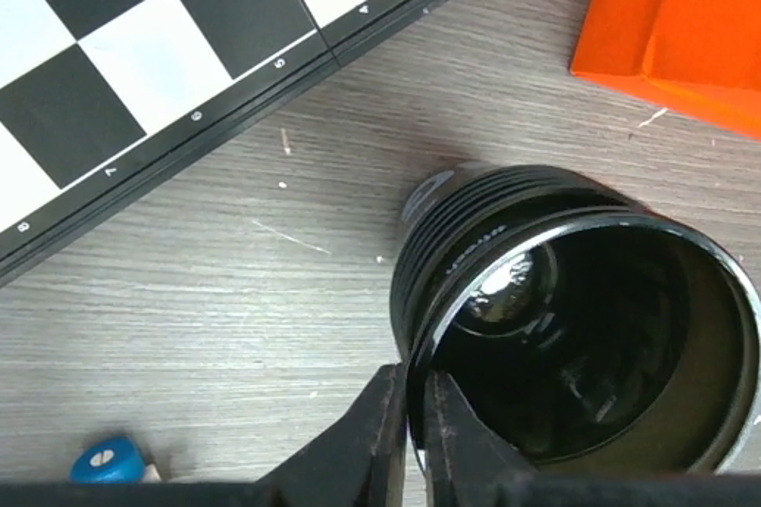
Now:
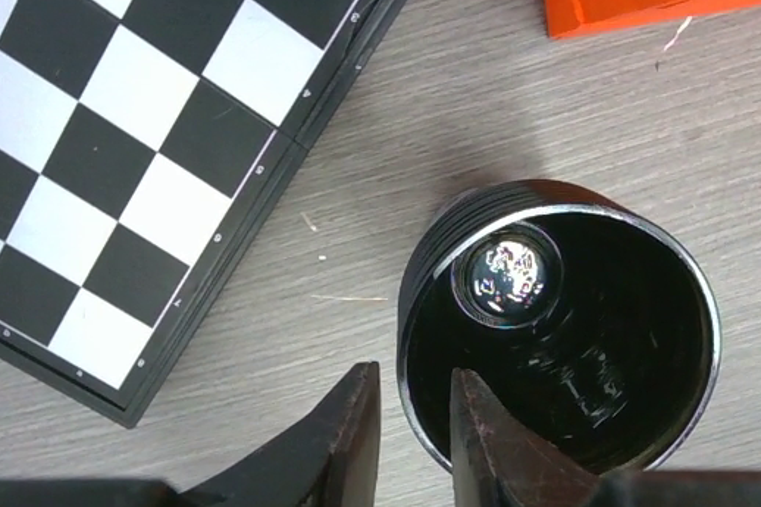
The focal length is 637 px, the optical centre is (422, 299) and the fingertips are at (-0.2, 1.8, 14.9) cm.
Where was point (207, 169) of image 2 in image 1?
[221, 35]
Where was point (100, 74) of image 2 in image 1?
out of view
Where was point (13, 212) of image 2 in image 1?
out of view
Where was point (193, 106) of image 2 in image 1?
out of view
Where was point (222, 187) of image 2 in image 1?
[229, 62]
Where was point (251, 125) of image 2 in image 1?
[293, 12]
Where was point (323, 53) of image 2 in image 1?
out of view
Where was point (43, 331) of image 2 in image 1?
out of view
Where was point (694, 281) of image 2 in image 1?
[750, 316]
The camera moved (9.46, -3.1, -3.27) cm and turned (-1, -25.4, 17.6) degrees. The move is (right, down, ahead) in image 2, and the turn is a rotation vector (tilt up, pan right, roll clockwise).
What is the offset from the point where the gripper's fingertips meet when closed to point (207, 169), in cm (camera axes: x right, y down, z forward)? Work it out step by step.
In image 1: (221, 35)
Lens distortion: small
Without the rotation = (221, 35) rotated by (1, 25.4, -17.6) degrees = (438, 66)
Parallax in x = 438 - 207 = 231 px
Pixels from centre = 438 - 422 = 16 px
Depth = (focal length × move right - pixels from centre × move ahead) / parallax = (637 × 9.46 - 16 × (-3.27)) / 231 = (6026.02 - (-52.32)) / 231 = 6078.34 / 231 = 26.3 cm
Right of the camera = (x - centre x) × depth / focal length = (207 - 422) × 26.3 / 637 = -8.9 cm
Down from the camera = (y - centre y) × depth / focal length = (169 - 299) × 26.3 / 637 = -5.4 cm
From the fingertips = (right, down, depth) - fingertips = (-8.9, -5.4, 26.3) - (-0.2, 1.8, 14.9) = (-8.7, -7.2, 11.4) cm
Would closing now pinch that exact spot? no
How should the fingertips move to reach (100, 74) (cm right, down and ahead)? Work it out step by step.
In image 1: out of view, so can't triangulate
Depth by eye ≈ 25.1 cm
Right of the camera ≈ -12.8 cm
Down from the camera ≈ -9.0 cm
From the fingertips = (right, down, depth) - fingertips = (-12.8, -9.0, 25.1) - (-0.2, 1.8, 14.9) = (-12.6, -10.8, 10.2) cm
Would closing now pinch that exact spot? no
